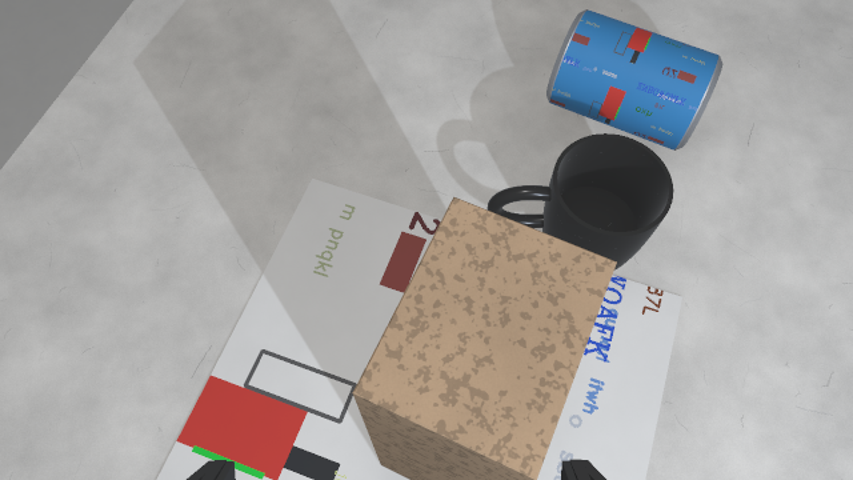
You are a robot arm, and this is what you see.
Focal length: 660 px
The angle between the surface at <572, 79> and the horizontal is 65°.
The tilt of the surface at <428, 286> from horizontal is 0°.
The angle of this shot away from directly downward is 27°.
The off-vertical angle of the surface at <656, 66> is 71°.
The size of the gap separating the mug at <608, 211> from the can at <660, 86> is 1.6 inches.
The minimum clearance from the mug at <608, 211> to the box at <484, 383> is 3.2 inches.
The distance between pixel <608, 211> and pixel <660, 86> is 3.7 inches.
